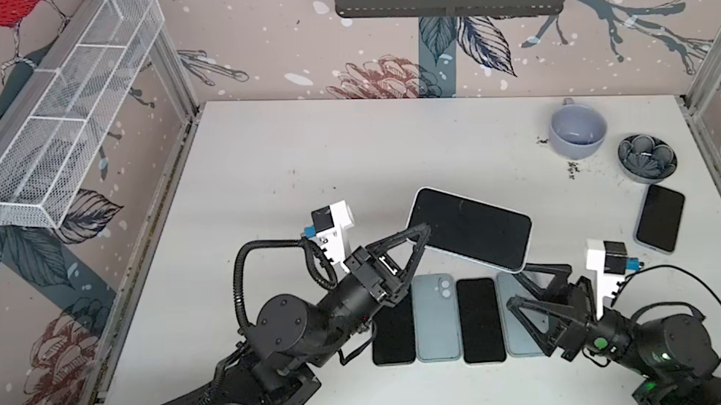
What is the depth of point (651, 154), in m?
1.108
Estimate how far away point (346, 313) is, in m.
0.611
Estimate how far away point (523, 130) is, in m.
1.190
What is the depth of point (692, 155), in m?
1.157
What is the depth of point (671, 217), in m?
1.032
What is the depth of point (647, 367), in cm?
62.7
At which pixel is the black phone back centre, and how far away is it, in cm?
(482, 336), 88.4 cm
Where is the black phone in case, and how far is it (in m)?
(390, 346), 0.871 m
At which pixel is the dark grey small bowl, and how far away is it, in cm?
(645, 157), 111.7 cm
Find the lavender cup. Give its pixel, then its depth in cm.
(577, 131), 114.6 cm
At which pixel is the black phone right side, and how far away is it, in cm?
(660, 225), 101.7 cm
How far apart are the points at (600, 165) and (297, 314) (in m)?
0.792
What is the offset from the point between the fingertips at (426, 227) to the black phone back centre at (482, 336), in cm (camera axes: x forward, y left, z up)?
22.6, -9.8, -21.6
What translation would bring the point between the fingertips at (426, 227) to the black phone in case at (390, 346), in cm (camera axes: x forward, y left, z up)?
21.3, 5.6, -22.8
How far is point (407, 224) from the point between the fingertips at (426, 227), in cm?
2.4
